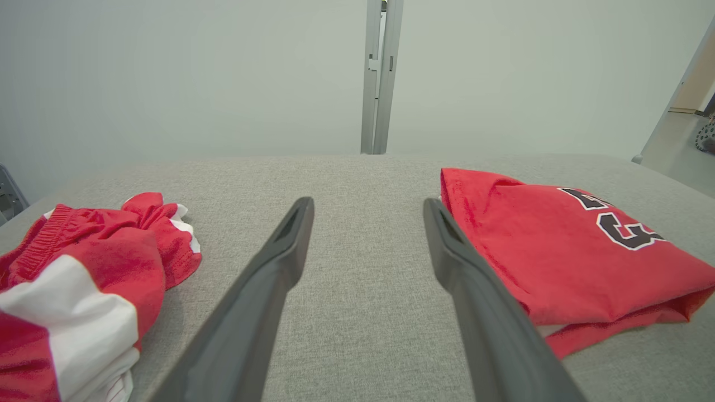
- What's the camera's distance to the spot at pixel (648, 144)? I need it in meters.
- 0.912 m
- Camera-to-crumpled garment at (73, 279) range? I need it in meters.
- 0.142 m
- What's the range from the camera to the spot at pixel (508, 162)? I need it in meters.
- 0.478 m
